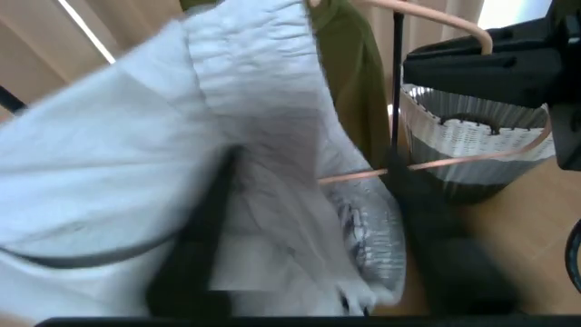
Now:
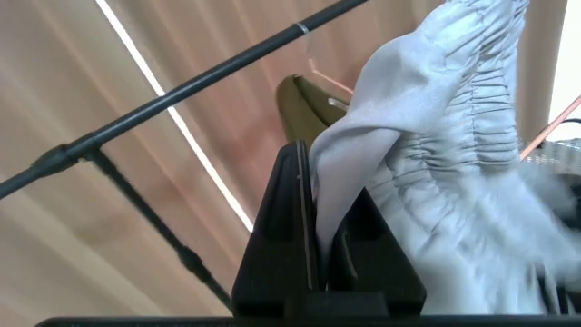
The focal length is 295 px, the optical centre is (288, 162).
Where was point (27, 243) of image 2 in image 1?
out of view
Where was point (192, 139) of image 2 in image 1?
[88, 32]
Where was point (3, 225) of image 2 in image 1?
out of view
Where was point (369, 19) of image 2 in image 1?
out of view
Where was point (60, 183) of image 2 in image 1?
out of view
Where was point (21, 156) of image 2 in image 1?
out of view
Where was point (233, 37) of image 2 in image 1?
out of view
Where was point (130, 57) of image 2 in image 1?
out of view
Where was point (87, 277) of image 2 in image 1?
out of view
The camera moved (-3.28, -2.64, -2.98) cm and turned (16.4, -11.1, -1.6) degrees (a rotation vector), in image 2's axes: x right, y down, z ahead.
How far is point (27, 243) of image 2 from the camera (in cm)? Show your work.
Same point in image 1: out of view, so can't triangulate
Depth ≈ 67.3 cm
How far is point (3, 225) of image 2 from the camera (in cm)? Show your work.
Same point in image 1: out of view, so can't triangulate
Depth ≈ 63.8 cm
